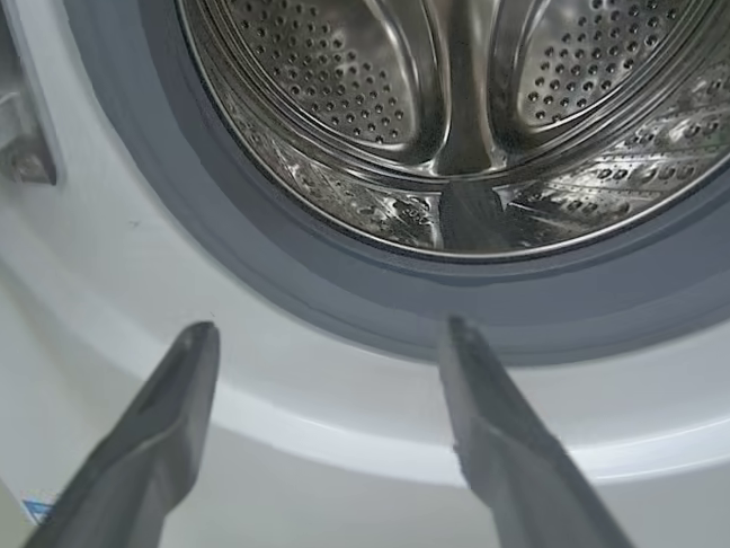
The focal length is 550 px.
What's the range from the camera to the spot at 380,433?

Somewhere near 33.5 cm.

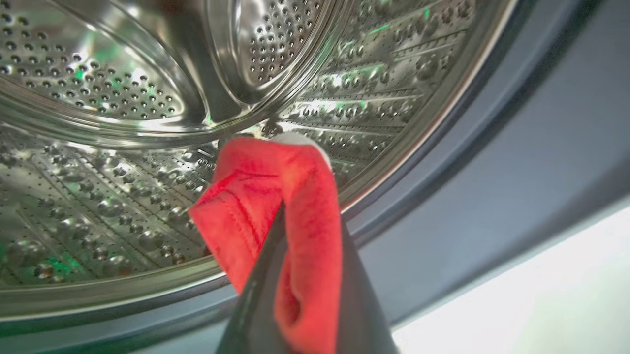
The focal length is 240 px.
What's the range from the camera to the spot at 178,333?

Somewhere near 16.6 cm.

